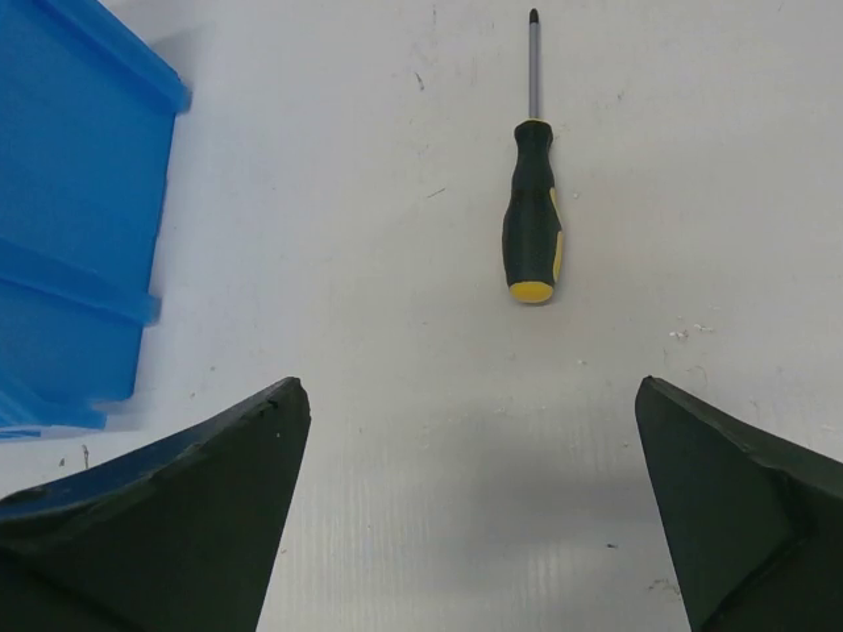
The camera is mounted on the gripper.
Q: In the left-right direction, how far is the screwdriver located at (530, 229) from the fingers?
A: Just about 0.022 metres to the right.
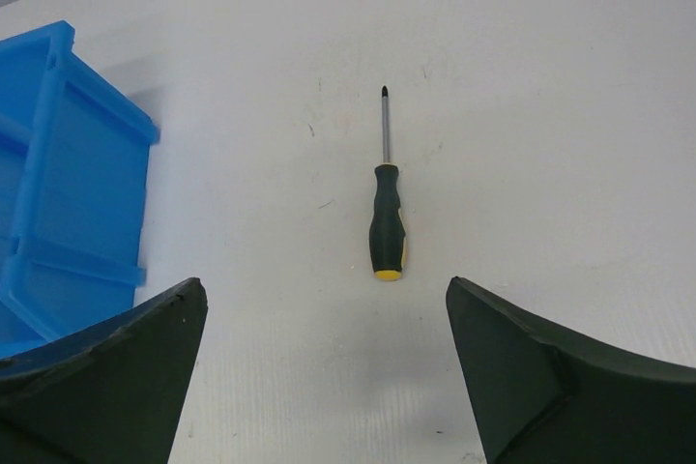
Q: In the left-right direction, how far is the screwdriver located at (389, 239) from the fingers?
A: Just about 0.039 metres to the right.
